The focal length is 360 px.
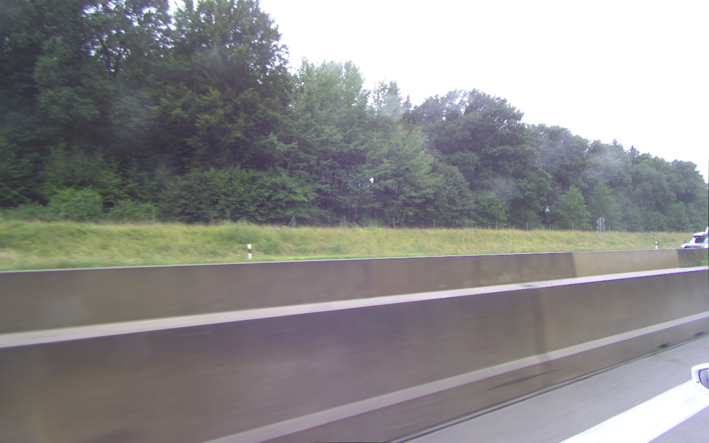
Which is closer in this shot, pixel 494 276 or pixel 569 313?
pixel 569 313

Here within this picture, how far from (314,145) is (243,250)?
23755 millimetres

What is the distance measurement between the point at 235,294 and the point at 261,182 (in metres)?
34.2

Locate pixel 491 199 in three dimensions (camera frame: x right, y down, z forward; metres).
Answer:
(21.25, -3.83, 57.65)

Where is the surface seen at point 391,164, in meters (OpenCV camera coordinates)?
(4.35, -7.14, 45.35)

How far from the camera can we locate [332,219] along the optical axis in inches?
1777

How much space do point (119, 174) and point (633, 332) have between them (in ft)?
140

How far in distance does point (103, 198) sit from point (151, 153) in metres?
11.6

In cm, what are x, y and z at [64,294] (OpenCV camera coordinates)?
(-319, 74, 396)

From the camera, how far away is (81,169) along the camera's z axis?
33.4 m

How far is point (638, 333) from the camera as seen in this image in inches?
173

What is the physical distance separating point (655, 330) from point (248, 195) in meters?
35.2

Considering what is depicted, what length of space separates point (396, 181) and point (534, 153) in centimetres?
2937

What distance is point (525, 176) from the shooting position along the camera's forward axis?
203 ft

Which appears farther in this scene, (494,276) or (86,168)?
(86,168)

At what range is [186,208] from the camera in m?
33.3

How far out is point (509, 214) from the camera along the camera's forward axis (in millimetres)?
61523

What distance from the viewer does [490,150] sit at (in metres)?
60.1

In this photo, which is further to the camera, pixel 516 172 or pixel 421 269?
pixel 516 172

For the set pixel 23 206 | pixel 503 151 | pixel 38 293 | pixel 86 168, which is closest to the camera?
pixel 38 293

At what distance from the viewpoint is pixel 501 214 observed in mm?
58151

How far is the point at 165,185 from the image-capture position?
115 feet

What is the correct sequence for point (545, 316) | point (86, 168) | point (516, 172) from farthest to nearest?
point (516, 172)
point (86, 168)
point (545, 316)
